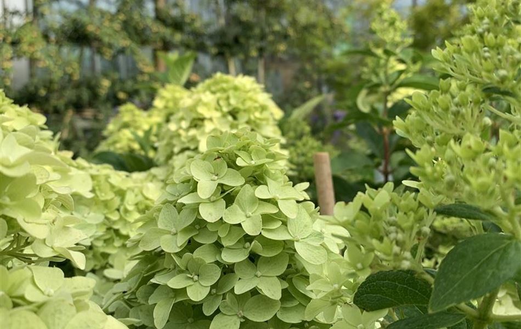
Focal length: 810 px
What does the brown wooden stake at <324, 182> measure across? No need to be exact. 15 mm.
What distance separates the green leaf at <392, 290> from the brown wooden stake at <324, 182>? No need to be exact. 236 mm.
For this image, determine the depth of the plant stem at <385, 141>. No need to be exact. 957 mm.
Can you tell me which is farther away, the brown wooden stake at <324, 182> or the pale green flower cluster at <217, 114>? The pale green flower cluster.
